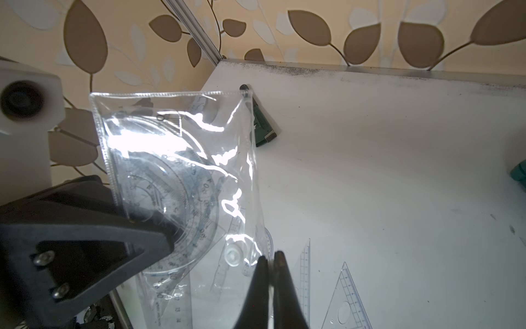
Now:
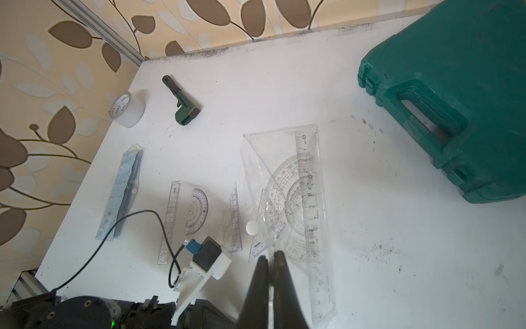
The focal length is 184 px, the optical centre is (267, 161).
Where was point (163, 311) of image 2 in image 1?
moved
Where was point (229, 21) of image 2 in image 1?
[328, 43]
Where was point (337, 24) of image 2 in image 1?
[475, 74]
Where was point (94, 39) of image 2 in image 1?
[183, 34]
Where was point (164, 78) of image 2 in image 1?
[242, 87]
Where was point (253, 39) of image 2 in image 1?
[349, 65]
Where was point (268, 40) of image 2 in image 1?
[372, 74]
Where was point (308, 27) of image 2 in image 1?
[429, 68]
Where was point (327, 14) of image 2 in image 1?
[462, 60]
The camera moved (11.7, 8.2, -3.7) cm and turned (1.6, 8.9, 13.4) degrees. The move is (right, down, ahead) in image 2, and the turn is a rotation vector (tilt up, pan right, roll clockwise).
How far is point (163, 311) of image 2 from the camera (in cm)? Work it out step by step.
Same point in image 1: it moved, so can't triangulate
Depth by eye ≈ 24.5 cm
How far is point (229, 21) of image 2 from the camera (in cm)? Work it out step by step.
Same point in image 1: (328, 43)
Lens distortion: small, but non-square pixels can throw off triangulation
Depth by eye ≈ 48.3 cm
